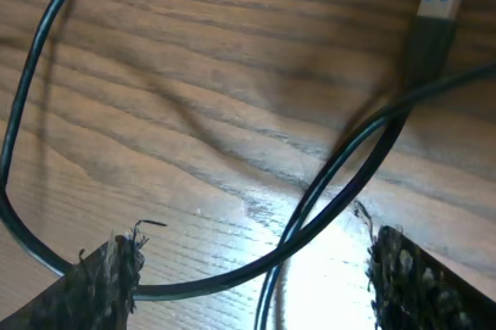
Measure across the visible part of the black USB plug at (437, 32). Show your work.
Actual size ≈ 1.3 cm
Endpoints: (412, 24), (453, 38)
Size in pixels = √((453 - 412)² + (38 - 24)²) = 43 px
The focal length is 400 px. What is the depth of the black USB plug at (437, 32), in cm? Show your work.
Distance = focal length · actual size / size in pixels = 400 · 1.3 / 43 = 12.1 cm
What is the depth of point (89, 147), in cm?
18.5
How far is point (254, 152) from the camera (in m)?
0.15
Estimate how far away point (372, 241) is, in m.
0.14
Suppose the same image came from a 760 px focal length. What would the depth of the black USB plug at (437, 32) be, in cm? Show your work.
Distance = focal length · actual size / size in pixels = 760 · 1.3 / 43 = 23.0 cm
